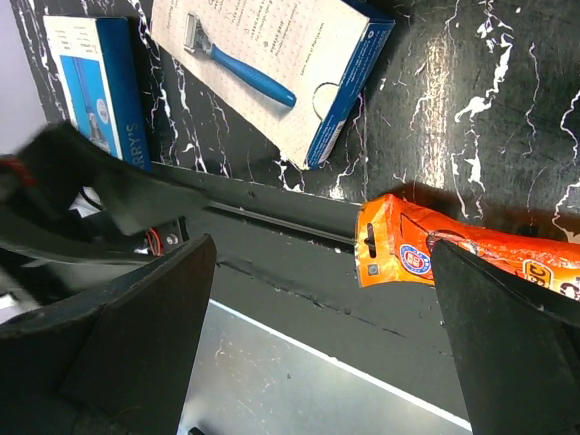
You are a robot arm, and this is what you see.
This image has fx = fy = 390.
1. Which way should the orange packet at (398, 232) slide to get farther from the centre of the photo, right or left?
Right.
2. From the wrist camera's view, if the gripper slides right, is it moving toward or away from the orange packet at (398, 232)?
Toward.
